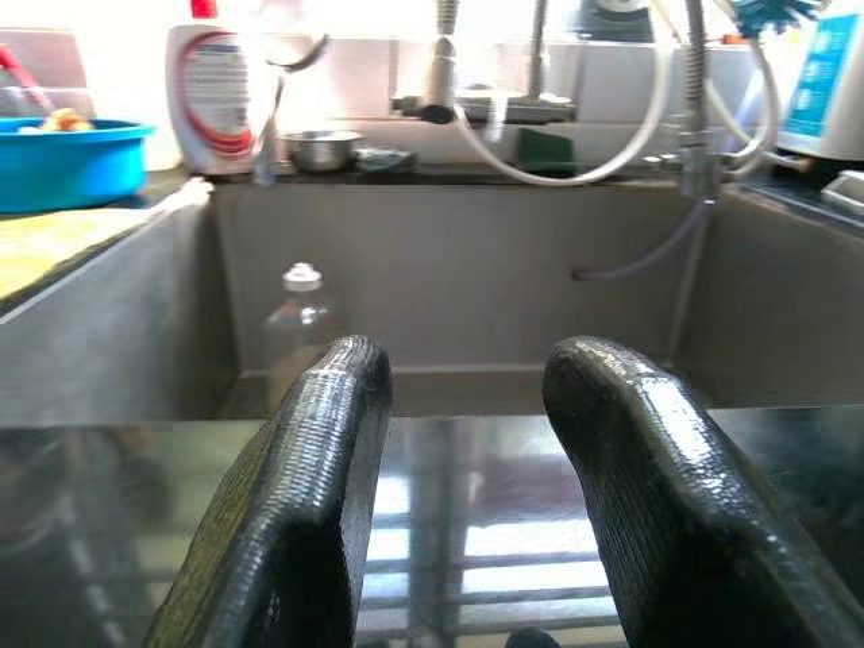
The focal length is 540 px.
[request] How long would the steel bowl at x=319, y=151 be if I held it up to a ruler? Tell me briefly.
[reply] In real life, the steel bowl at x=319, y=151 is about 2.6 inches long.
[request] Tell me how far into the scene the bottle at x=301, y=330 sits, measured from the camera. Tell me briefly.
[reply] Looking through the camera, the bottle at x=301, y=330 is about 18.8 inches away.
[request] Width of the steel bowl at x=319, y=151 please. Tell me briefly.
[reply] To grasp the steel bowl at x=319, y=151, the gripper must open about 1.7 inches.
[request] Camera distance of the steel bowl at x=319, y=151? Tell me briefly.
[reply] In camera coordinates, the steel bowl at x=319, y=151 has a depth of 21.0 inches.
